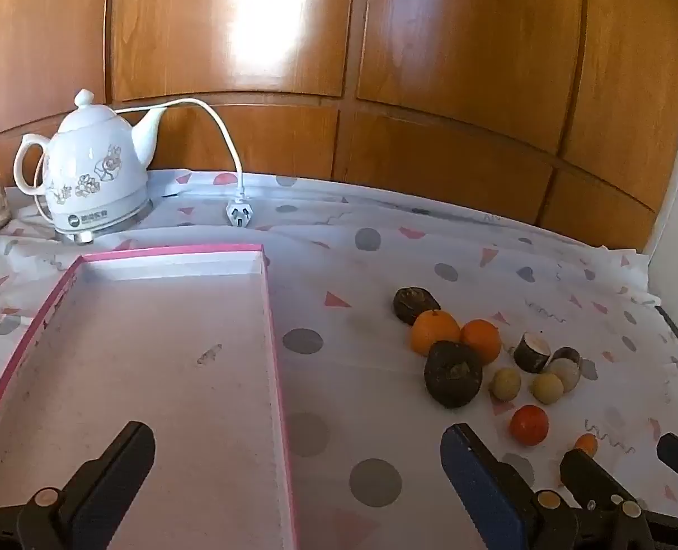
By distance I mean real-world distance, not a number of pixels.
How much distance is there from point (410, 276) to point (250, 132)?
0.326m

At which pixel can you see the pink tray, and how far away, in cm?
(268, 324), 22.4 cm

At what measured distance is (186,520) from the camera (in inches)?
4.93

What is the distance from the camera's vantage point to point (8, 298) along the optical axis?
0.240 m

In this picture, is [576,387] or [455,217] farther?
[455,217]

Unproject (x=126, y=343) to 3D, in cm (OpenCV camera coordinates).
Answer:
(-15.9, 4.8, 21.9)

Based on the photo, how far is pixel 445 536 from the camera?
14.1 cm

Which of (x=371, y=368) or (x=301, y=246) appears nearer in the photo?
(x=371, y=368)

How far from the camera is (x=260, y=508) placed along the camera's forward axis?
0.140m

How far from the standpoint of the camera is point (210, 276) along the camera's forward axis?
0.303 meters

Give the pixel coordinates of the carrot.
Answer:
[586, 442]

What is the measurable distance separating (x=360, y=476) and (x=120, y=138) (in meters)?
0.441

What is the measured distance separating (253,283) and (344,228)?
0.147 m

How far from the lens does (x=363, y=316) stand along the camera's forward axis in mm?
298

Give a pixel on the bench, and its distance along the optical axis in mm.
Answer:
[356, 280], 344 mm

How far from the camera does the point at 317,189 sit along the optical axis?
0.506m

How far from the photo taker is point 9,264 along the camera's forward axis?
29.2cm

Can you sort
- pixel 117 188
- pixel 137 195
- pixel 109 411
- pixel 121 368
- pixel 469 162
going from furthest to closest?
pixel 469 162
pixel 137 195
pixel 117 188
pixel 121 368
pixel 109 411

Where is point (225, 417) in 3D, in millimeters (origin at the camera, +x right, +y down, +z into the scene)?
(-67, 85, 184)

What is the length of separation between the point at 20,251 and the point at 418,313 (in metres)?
0.487
